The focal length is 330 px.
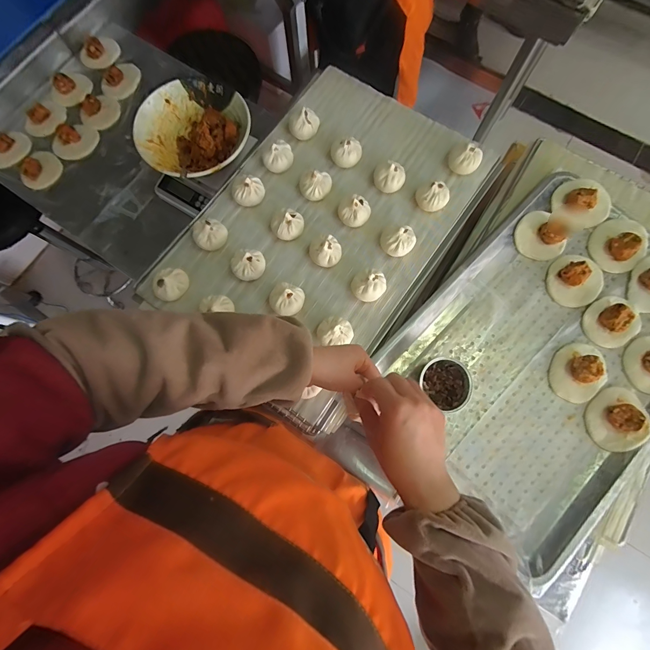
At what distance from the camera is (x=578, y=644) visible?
133.4 cm

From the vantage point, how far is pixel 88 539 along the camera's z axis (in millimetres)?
169

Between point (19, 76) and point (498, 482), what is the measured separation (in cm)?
124.1

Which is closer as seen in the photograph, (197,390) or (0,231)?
(197,390)

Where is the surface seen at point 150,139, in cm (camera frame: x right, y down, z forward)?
(-33.5, -35.6, 62.7)

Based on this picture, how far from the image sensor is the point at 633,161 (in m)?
1.408

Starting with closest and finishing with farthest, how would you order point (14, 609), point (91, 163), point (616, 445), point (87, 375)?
point (14, 609) < point (87, 375) < point (616, 445) < point (91, 163)

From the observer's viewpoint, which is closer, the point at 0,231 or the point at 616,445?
the point at 616,445

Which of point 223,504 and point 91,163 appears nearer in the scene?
point 223,504

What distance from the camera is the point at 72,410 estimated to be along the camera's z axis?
23.9cm

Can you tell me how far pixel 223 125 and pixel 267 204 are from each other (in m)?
0.202

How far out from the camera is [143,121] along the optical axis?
0.624 meters

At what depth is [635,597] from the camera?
121.7 cm

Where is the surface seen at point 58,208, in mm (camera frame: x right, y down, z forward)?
(-568, -248, 697)

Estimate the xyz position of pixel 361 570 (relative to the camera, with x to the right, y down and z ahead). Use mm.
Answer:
(26, 179, 238)

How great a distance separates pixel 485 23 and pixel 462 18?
0.107 meters

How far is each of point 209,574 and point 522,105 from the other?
1.932 metres

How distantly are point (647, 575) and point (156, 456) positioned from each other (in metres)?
1.829

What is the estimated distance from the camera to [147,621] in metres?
0.149

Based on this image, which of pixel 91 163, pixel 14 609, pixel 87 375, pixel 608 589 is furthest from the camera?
pixel 608 589

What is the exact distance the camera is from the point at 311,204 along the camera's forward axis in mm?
595

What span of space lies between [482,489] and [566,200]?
0.504 m

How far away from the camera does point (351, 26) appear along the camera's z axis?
2.383 feet
